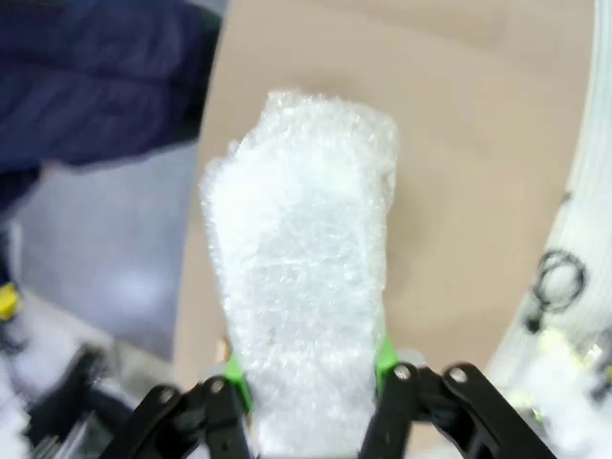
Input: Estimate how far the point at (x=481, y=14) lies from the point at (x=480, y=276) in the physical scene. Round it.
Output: 42 cm
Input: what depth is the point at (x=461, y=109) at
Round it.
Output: 46 cm
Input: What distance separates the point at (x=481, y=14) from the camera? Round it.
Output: 40 cm
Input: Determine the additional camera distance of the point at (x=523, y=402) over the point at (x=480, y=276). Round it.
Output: 18 cm
